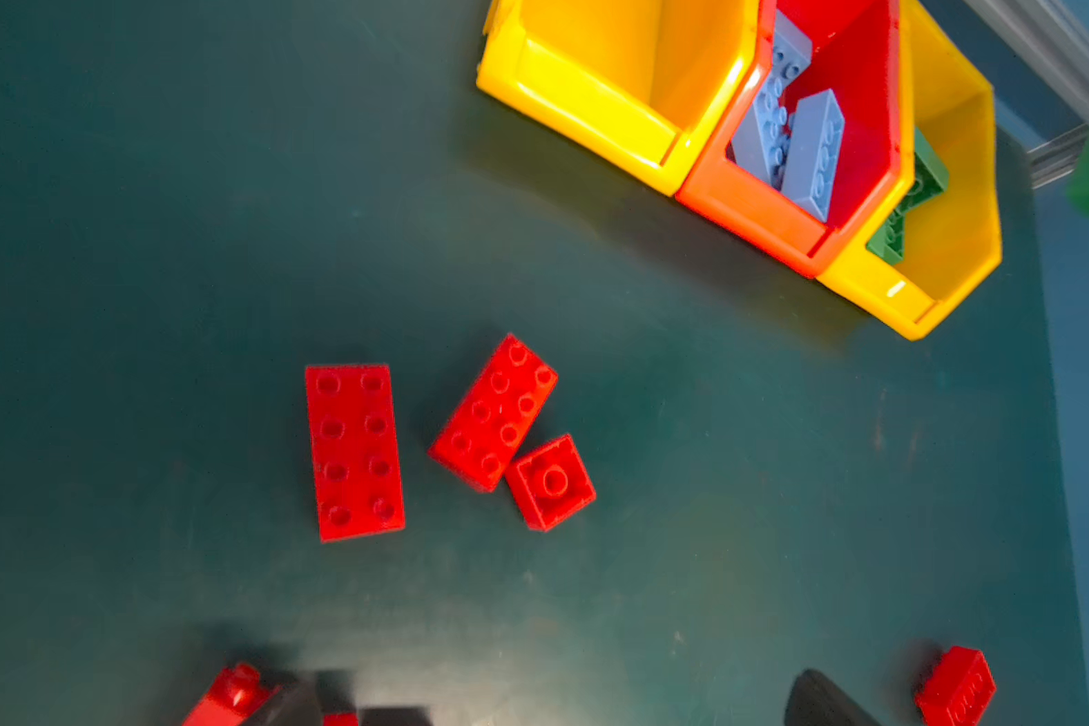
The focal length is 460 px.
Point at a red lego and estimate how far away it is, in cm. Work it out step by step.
Pixel: (476, 445)
Opposite edges: (458, 475), (537, 358)
Span in the image = sqrt((537 - 458)^2 + (475 - 358)^2) = 141 px
Actual span: about 6.4 cm
Distance = focal length * actual span / span in the image = 460 * 6.4 / 141 = 20.9 cm
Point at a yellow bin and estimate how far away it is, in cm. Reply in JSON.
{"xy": [619, 56], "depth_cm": 28.9}
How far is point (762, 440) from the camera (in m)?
0.31
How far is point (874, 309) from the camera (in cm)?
33.7
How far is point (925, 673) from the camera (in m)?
0.36
